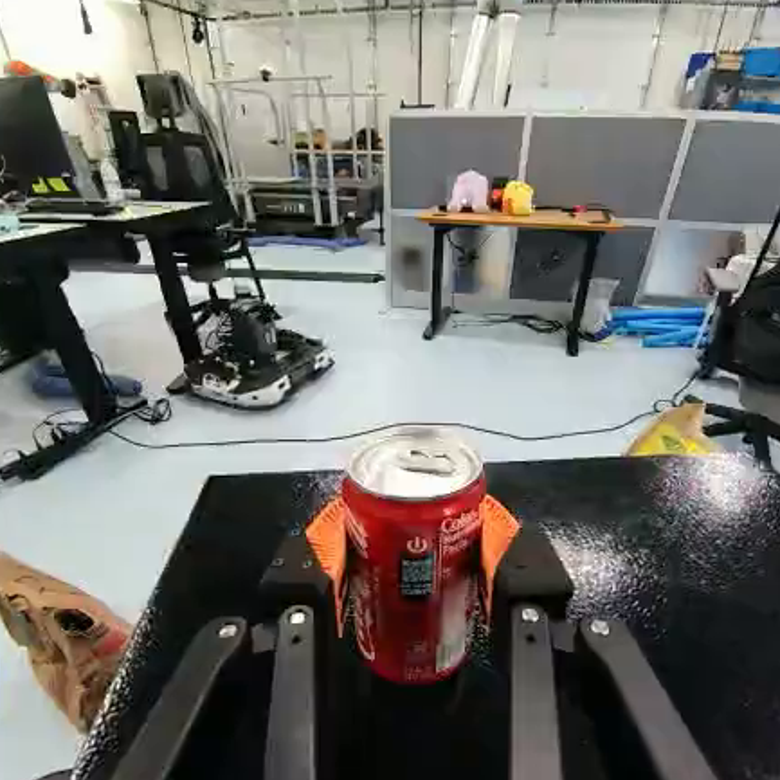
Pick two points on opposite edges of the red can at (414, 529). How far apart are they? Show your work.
True size ≈ 11.1 cm
Edges: (414, 427), (414, 681)
Size in pixels = 681 - 427 = 254 px
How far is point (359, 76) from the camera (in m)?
5.746
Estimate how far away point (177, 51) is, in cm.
609.5
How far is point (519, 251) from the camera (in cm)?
272.7
